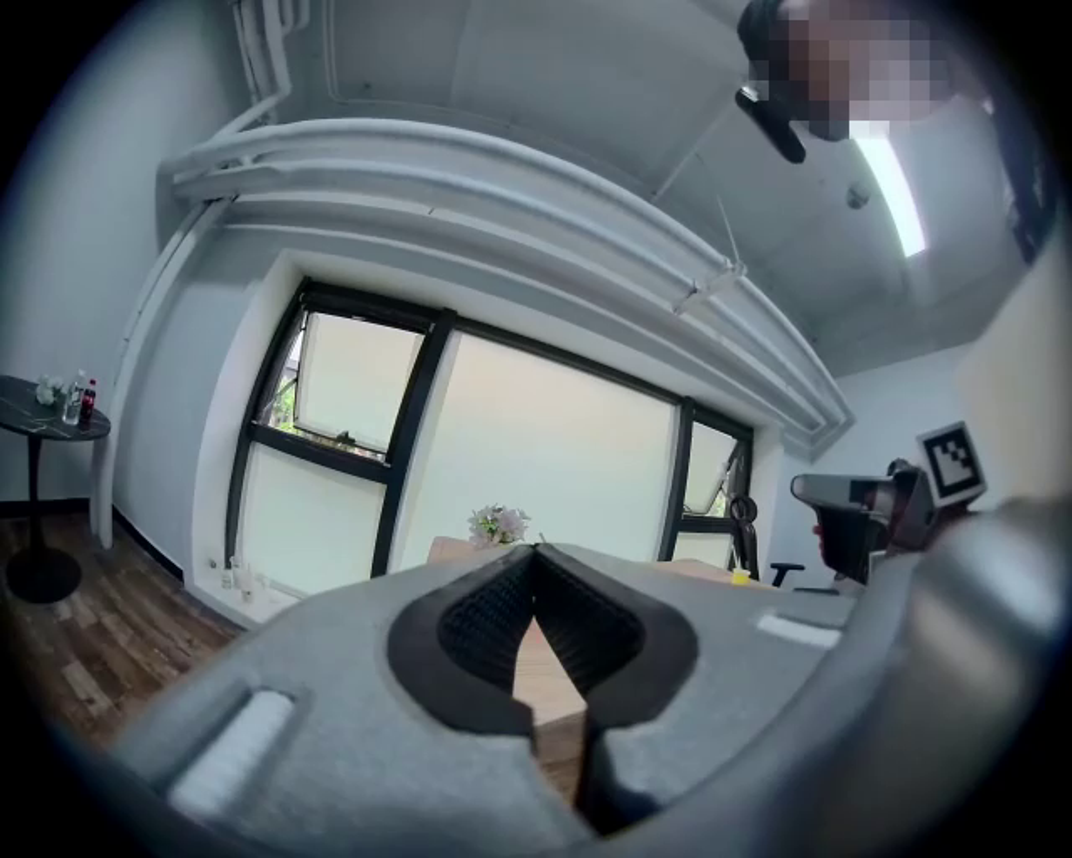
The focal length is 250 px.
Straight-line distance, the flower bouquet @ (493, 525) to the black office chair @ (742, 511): 53.9in.
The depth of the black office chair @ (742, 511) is 45.7in.
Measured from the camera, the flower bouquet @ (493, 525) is 29.8in away.
